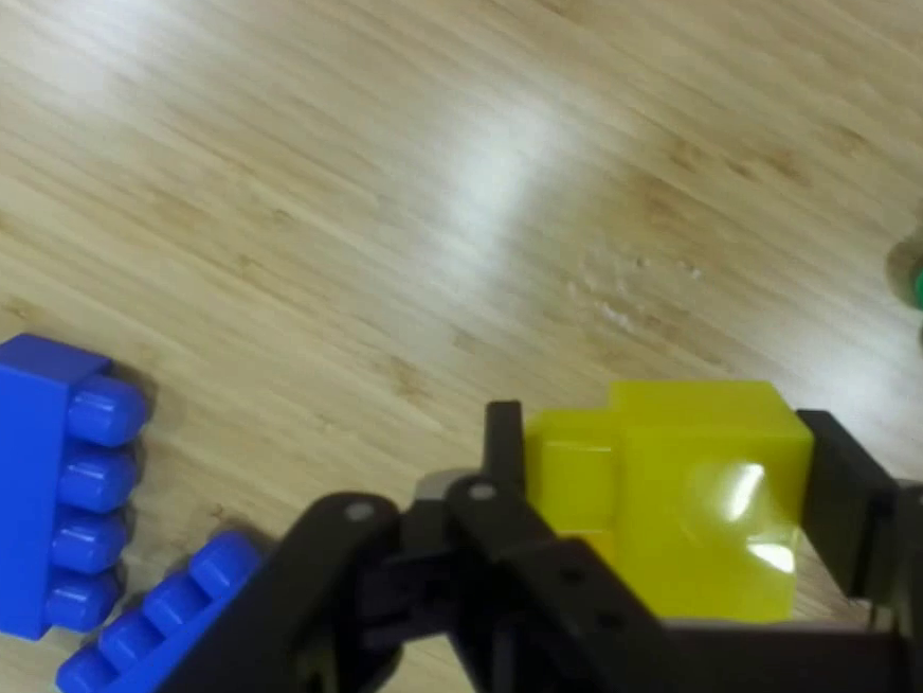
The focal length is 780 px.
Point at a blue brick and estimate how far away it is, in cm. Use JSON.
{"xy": [53, 414], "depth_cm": 29.5}
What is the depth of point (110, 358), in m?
0.322
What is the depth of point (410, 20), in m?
0.272
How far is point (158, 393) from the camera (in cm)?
32.8
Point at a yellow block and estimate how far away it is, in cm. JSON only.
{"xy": [665, 473], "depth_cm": 14.9}
